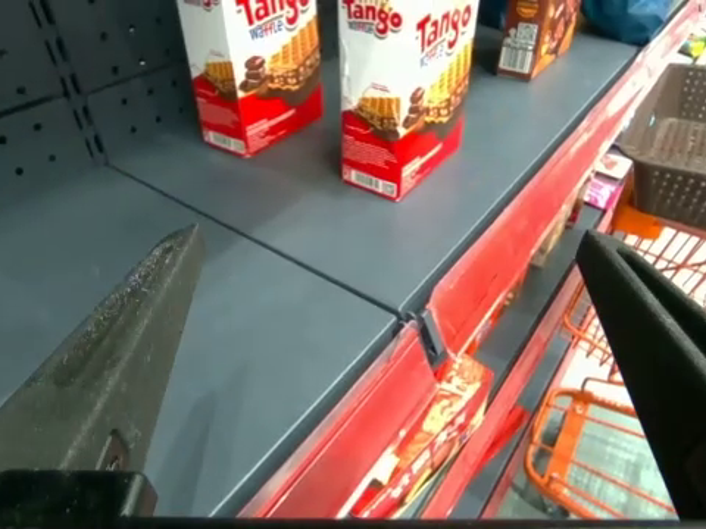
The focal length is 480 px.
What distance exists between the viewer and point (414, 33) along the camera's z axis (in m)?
0.27

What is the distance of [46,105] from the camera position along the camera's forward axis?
0.33 metres

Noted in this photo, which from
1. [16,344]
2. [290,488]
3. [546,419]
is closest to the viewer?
[290,488]

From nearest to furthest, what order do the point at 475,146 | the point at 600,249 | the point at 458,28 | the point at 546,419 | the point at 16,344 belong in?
the point at 600,249, the point at 16,344, the point at 458,28, the point at 475,146, the point at 546,419

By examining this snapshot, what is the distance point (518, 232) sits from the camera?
335 millimetres

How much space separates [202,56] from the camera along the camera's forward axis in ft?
1.12

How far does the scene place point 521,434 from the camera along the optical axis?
102.7cm

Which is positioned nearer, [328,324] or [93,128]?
[328,324]

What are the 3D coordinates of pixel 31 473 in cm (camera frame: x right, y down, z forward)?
(-4.2, 2.8, 6.2)

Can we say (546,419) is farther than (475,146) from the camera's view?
Yes

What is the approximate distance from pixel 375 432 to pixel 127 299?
0.17 metres

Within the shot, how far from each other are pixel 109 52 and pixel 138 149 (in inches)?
2.85

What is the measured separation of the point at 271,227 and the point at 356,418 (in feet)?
0.47

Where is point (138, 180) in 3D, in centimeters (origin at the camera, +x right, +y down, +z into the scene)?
(-15.6, -6.2, 35.2)

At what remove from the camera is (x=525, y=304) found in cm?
81.2

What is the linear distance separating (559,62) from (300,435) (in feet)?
1.63

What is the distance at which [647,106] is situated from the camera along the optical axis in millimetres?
582

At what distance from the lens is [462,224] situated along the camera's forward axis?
32.0 centimetres

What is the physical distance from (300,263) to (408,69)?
0.13 meters

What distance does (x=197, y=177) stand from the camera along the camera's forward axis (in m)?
0.36

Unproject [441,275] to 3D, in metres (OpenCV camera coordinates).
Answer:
(0.054, 0.007, 0.291)

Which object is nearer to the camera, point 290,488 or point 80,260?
point 290,488

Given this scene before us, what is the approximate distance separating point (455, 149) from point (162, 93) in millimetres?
243
